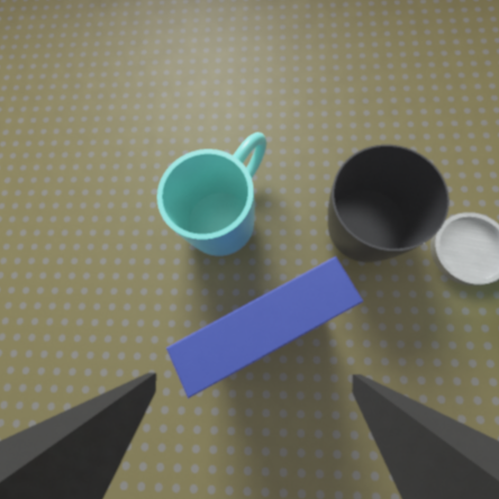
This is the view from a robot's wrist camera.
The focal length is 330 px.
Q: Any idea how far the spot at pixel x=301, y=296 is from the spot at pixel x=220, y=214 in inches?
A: 6.7
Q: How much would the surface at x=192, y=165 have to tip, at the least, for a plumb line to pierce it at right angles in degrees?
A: 89
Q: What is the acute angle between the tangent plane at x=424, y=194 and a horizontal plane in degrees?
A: 85
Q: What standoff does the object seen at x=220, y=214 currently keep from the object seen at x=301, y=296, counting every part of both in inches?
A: 2.4
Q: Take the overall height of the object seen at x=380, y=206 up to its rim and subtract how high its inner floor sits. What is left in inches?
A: 2.6
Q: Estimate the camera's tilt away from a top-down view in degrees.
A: 15
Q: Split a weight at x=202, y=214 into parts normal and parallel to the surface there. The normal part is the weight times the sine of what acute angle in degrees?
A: 90
